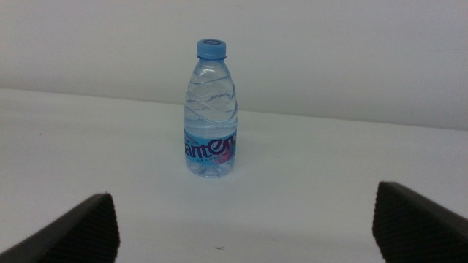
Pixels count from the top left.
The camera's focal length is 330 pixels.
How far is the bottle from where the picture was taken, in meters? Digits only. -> 0.358
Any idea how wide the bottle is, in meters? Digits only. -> 0.060
